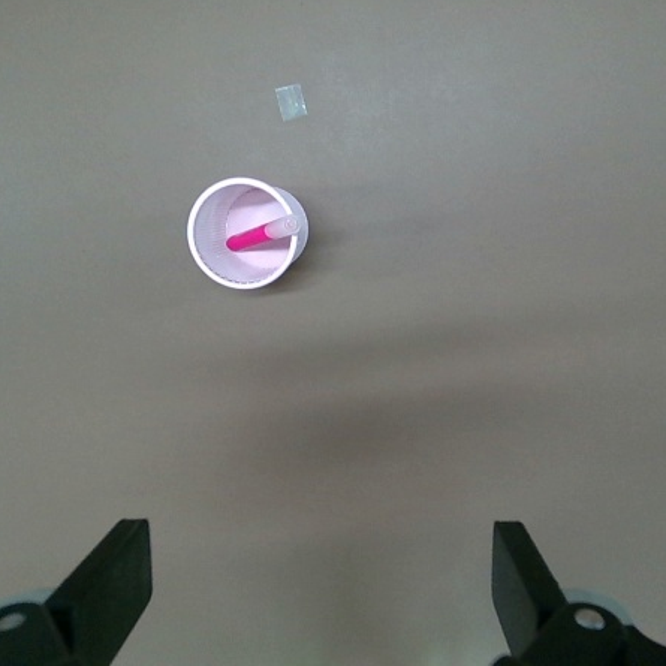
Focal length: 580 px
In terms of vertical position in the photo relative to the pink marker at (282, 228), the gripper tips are further down.
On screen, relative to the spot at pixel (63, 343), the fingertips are lower.
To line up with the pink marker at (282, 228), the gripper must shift left.
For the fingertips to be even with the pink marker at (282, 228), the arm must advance 0.312m.
